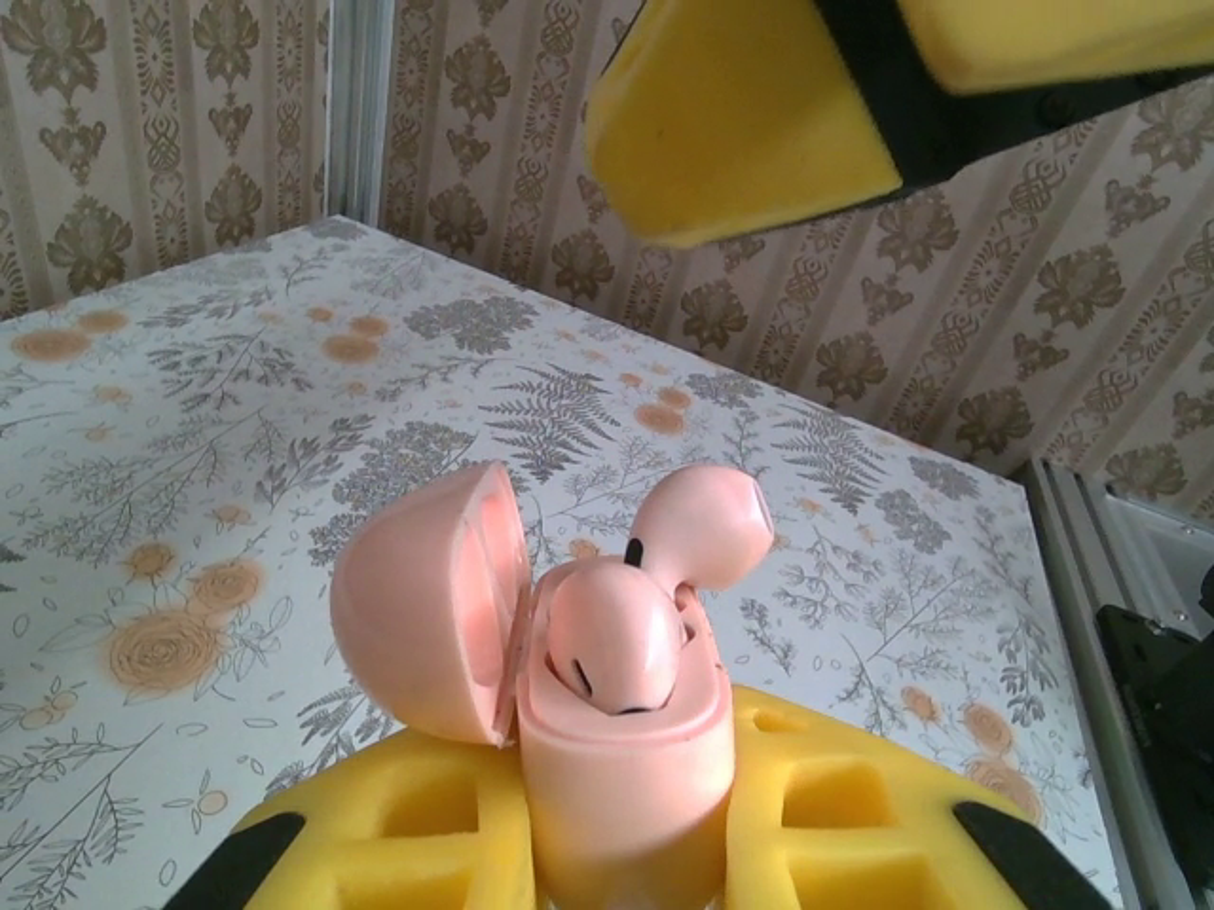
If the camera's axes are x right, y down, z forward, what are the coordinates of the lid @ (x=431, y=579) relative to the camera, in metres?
[-0.015, 0.010, 0.063]
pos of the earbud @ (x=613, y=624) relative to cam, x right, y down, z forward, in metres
[0.000, 0.015, 0.065]
